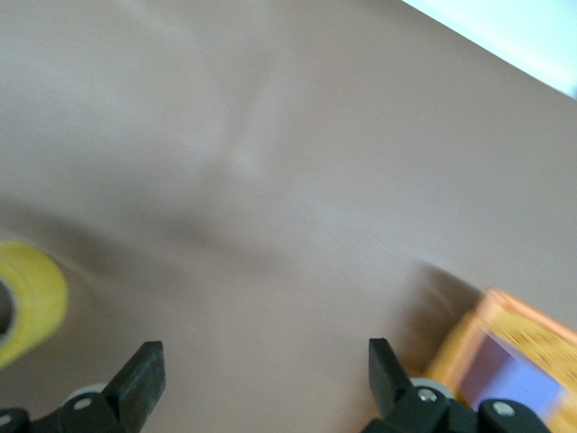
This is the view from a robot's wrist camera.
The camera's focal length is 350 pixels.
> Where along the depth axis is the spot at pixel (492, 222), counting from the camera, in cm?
38.0 cm
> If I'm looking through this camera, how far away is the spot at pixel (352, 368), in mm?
369 mm
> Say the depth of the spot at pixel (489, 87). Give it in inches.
14.9 in
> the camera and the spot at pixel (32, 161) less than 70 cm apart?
yes
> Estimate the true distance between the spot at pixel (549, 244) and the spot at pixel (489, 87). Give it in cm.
18.7 cm
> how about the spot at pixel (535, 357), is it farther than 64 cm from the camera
no
